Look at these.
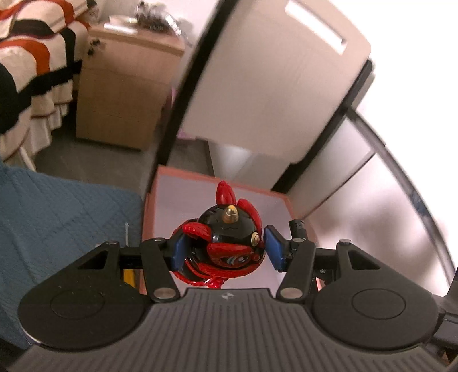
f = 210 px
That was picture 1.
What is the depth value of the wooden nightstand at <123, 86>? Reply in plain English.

76.5 cm or so.

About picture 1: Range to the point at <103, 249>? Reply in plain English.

8.1 cm from the camera.

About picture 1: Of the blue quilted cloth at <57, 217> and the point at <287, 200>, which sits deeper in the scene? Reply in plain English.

The point at <287, 200> is the farther one.

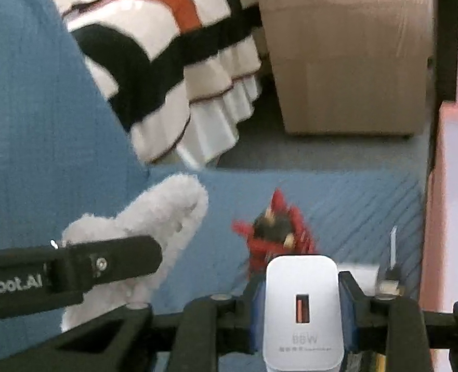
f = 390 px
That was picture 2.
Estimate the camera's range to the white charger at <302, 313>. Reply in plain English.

Somewhere near 12.2 cm.

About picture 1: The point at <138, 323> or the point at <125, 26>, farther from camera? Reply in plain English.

The point at <125, 26>, I'd say.

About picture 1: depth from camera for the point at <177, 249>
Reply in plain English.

That's 10.5 cm.

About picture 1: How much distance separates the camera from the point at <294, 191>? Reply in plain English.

The point at <294, 191> sits about 54.3 cm away.

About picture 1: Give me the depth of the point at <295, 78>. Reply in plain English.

I'd estimate 34.4 cm.

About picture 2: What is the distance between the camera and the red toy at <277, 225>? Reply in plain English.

Estimated at 31.4 cm.

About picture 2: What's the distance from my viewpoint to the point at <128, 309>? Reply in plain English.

9.0 cm from the camera.

